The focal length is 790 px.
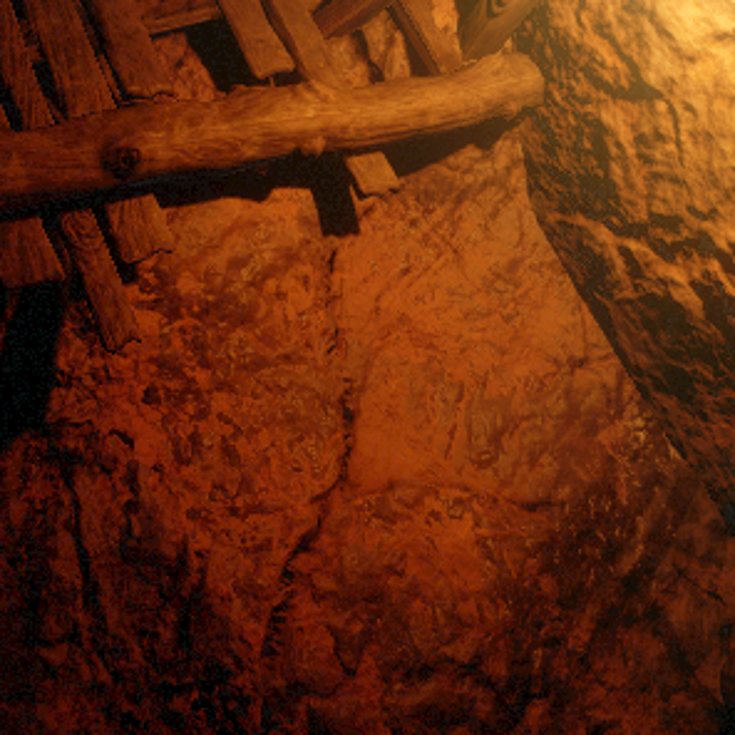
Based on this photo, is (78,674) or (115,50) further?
(115,50)

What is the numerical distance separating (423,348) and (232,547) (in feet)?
5.24

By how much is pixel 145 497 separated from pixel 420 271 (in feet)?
6.67

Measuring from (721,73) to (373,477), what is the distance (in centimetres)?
263

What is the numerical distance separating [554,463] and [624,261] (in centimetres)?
124

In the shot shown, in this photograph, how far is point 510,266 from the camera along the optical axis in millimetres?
4943

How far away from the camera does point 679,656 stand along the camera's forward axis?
4380 mm

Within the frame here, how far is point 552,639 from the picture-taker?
411 centimetres

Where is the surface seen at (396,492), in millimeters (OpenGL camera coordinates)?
(143, -580, -4037)

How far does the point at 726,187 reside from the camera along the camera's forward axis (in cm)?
385

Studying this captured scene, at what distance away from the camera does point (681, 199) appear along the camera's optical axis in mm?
4152

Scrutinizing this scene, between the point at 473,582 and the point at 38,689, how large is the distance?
1910 millimetres

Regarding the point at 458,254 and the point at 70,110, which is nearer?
the point at 70,110

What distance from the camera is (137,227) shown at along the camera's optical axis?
351cm

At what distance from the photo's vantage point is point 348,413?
4190 millimetres

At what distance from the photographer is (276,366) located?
4084 mm

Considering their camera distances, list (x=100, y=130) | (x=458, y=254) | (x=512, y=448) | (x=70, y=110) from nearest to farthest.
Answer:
(x=100, y=130)
(x=70, y=110)
(x=512, y=448)
(x=458, y=254)

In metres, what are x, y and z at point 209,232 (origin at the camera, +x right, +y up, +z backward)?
(-0.78, 0.69, -3.90)

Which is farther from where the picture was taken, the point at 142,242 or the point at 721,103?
the point at 721,103

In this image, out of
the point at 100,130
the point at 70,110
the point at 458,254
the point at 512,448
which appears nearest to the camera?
the point at 100,130

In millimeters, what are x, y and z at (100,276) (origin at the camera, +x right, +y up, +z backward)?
(-1132, 405, -3379)

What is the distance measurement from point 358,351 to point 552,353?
4.14 feet

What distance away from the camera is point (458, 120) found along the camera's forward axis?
430 centimetres
